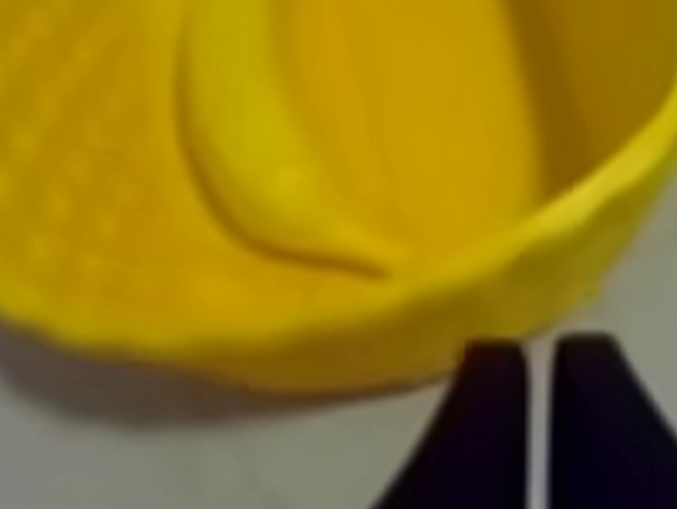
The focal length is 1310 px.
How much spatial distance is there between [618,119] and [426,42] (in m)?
0.081

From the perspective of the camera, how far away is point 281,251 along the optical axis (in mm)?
398

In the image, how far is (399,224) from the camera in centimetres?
40.0

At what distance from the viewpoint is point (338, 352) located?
0.300 metres

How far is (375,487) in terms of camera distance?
377 mm

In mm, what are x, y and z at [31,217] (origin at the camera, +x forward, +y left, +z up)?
(340, 82, 9)

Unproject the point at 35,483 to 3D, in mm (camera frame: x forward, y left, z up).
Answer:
(398, 96, -72)

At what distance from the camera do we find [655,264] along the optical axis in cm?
38.4

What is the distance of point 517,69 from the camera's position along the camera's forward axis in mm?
408

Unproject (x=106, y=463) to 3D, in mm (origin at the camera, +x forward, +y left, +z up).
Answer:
(396, 72, -65)

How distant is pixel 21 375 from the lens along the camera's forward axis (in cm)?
41.3

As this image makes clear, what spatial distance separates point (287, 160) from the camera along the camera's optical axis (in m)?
0.402

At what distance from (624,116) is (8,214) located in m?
0.169

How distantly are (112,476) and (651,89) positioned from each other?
0.656 ft

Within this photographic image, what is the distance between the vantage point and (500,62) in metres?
0.409

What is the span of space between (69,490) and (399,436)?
0.343 feet
